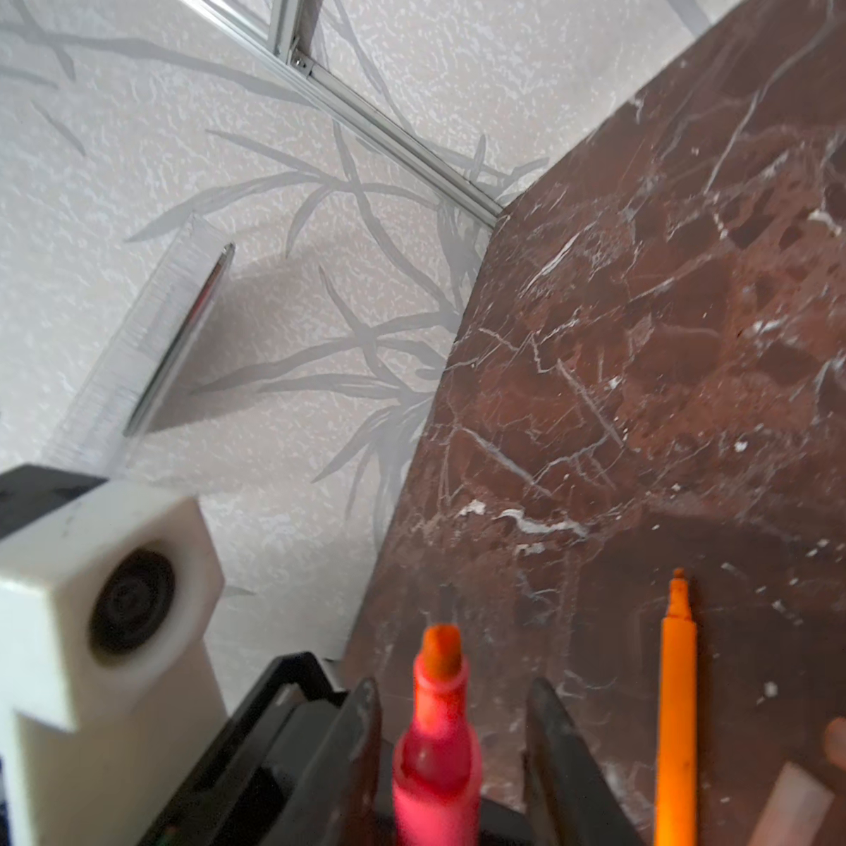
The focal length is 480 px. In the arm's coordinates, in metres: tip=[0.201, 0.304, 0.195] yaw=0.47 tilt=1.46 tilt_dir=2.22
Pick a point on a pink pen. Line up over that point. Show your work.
Pink pen: pixel (438, 756)
Spot straight below the gripper: (440, 699)
Gap right in the image ≈ 0.010 m
Gap up in the image ≈ -0.013 m
Image right, in the arm's axes = (cos(yaw), sin(yaw)) = (cos(0.47), sin(0.47)) = (0.892, 0.453)
Image up, in the arm's axes = (-sin(yaw), cos(yaw)) = (-0.453, 0.892)
Move = gap right × image right + gap up × image up = 0.010 × (0.892, 0.453) + (-0.013) × (-0.453, 0.892) = (0.015, -0.007) m
Goal = tip + move = (0.201, 0.304) + (0.015, -0.007) = (0.216, 0.297) m
Distance to move = √(0.015² + (-0.007)²) = 0.017 m
Already lined up (within 0.02 m)? 0.017 < 0.02, so yes
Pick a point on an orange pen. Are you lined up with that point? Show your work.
Orange pen: pixel (677, 768)
Spot straight below the gripper: (440, 699)
Gap right in the image ≈ -0.069 m (measured parallel to the ground, though from here the point appears right of the landing spot)
Gap up in the image ≈ 0.034 m (measured parallel to the ground, though from here the point appears below the landing spot)
Image right, in the arm's axes = (cos(yaw), sin(yaw)) = (cos(0.47), sin(0.47)) = (0.892, 0.453)
Image up, in the arm's axes = (-sin(yaw), cos(yaw)) = (-0.453, 0.892)
Move = gap right × image right + gap up × image up = -0.069 × (0.892, 0.453) + 0.034 × (-0.453, 0.892) = (-0.077, -0.001) m
Goal = tip + move = (0.201, 0.304) + (-0.077, -0.001) = (0.124, 0.303) m
Distance to move = √((-0.077)² + (-0.001)²) = 0.077 m
Lined up (within 0.02 m)? 0.077 ≥ 0.02, so no
